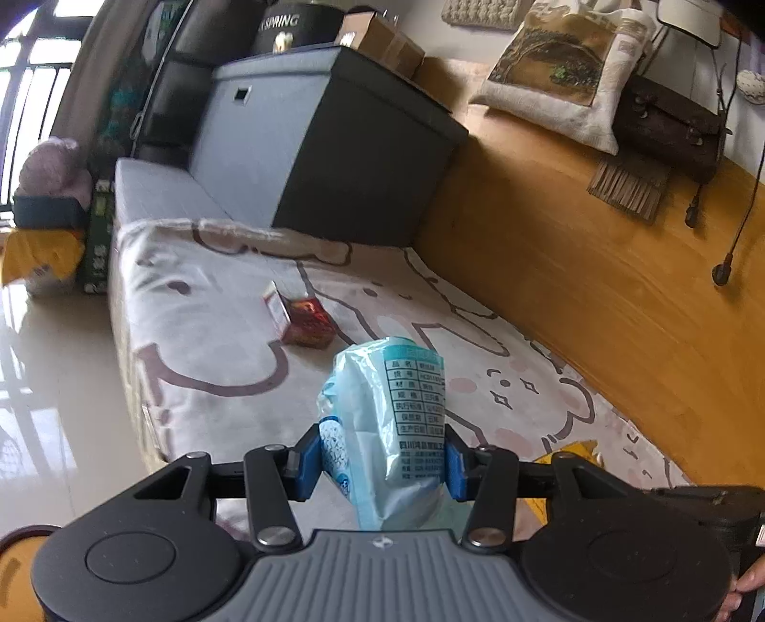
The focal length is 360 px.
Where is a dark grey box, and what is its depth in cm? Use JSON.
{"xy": [325, 153], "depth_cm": 51.9}
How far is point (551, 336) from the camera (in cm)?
62.3
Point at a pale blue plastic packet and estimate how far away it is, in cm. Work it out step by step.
Location: (390, 407)
Endpoints: (320, 433), (444, 433)
Apparent span = 444 - 320 = 124 px
Real span ≈ 4.5 cm
Distance = focal length × real span / apparent span = 360 × 4.5 / 124 = 13.1 cm
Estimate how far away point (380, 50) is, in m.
0.645
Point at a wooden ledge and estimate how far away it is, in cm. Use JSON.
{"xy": [598, 268], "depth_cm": 54.7}
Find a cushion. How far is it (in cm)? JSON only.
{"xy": [560, 72], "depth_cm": 40.9}
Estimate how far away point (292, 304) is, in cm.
35.6
